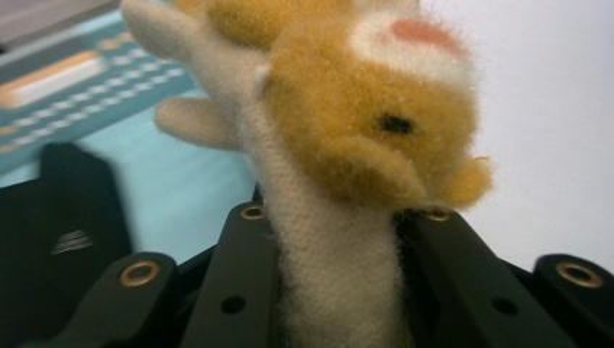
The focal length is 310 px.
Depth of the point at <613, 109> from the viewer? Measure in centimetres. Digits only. 26.8
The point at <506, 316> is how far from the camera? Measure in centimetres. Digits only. 5.0
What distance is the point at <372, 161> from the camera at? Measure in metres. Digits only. 0.063
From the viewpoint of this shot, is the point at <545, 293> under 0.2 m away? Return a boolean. True
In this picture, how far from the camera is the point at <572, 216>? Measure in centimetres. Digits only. 23.6
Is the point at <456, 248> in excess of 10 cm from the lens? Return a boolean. False
